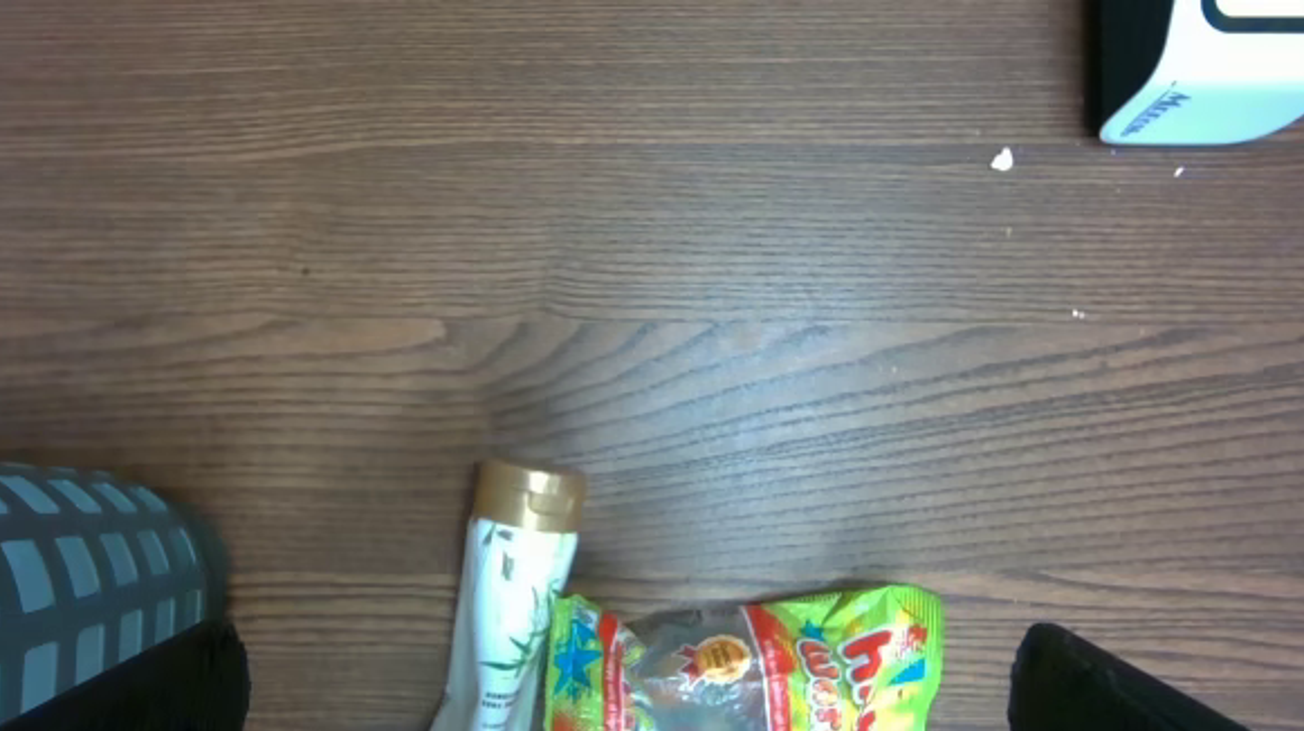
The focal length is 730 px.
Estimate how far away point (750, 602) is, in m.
0.349
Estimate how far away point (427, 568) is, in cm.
34.8
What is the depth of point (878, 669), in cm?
31.0
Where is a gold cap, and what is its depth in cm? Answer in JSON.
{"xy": [530, 494], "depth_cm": 30.2}
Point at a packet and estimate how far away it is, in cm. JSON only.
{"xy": [739, 705], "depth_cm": 30.5}
